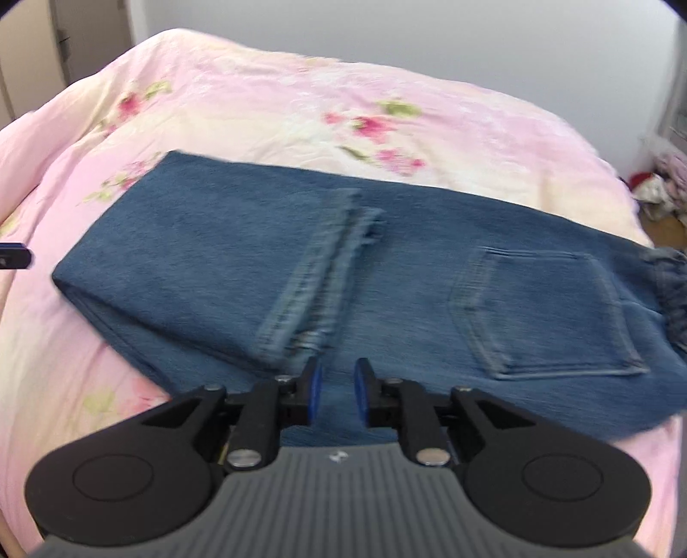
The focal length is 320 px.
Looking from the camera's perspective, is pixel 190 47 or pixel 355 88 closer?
pixel 355 88

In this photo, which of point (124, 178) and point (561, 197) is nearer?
point (561, 197)

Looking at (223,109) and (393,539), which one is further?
(223,109)

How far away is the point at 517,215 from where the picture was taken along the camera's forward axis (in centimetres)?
26.9

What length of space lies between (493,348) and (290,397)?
15.3 centimetres

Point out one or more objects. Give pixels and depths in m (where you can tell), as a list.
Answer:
- pants (299, 266): 0.242 m
- back pocket (548, 313): 0.203 m
- leg hems (326, 266): 0.241 m
- gathered waistband (669, 282)

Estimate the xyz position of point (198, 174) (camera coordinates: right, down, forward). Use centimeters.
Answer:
(-16.0, -12.8, 32.0)

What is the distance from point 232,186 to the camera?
0.31 metres

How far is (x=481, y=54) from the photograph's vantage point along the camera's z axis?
3.359ft

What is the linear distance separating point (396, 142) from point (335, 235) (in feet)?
0.71

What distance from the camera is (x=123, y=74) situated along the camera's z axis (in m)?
0.53

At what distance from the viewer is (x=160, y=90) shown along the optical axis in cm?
58.3

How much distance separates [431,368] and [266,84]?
61.7 cm

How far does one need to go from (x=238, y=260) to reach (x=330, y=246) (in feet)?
0.24

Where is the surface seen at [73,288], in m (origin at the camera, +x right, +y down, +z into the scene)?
(-0.263, 0.000, 0.236)

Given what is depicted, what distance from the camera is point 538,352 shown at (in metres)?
0.19

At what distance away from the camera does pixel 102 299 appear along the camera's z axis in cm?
22.3

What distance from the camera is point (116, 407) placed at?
0.18 m
